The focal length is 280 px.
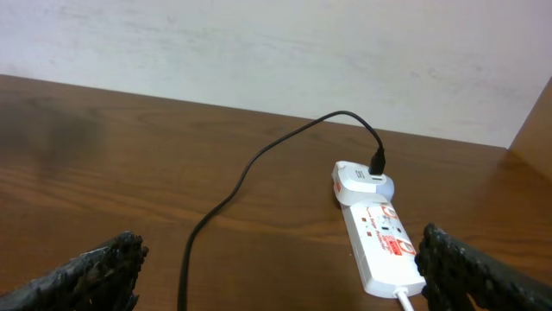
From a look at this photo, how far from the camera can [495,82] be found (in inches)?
22.52

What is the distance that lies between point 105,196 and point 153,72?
0.33 metres

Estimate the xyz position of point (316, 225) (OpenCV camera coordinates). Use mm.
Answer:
(52, 88, 343)

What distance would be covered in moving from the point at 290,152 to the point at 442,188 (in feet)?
0.84

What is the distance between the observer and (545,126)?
56.2 centimetres

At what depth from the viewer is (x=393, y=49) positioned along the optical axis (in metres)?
0.55

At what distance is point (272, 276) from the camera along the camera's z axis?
276 mm

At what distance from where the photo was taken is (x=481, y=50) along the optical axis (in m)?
0.54

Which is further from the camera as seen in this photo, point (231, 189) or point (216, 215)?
point (231, 189)

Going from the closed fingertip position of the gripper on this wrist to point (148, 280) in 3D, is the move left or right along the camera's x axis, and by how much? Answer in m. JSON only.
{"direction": "left", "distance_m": 0.114}

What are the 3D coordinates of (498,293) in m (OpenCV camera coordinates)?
(0.049, 0.030, 0.061)

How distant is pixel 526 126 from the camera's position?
0.60 m

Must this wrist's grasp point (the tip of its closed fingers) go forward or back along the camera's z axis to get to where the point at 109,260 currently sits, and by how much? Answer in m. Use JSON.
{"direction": "back", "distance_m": 0.019}

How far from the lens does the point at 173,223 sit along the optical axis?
12.44 inches

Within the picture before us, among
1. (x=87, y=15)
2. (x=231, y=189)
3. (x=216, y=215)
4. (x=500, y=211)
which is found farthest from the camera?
(x=87, y=15)

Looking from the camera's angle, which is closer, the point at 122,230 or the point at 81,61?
the point at 122,230

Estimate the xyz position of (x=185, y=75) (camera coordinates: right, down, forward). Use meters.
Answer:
(-0.183, -0.164, 0.584)

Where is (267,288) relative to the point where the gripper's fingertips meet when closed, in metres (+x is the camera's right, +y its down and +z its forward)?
(-0.005, 0.091, 0.169)

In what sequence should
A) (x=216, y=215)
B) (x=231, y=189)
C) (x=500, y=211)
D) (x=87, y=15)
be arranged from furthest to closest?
(x=87, y=15) > (x=500, y=211) > (x=231, y=189) > (x=216, y=215)

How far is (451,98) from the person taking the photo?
1.945 ft

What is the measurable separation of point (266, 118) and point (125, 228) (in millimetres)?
363

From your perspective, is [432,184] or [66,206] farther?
[432,184]

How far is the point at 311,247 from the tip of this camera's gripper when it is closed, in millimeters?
233

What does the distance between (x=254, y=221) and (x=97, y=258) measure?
0.27 meters

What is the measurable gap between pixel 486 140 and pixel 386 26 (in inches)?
14.35

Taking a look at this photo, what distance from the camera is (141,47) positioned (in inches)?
21.96

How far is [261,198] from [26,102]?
1.603ft
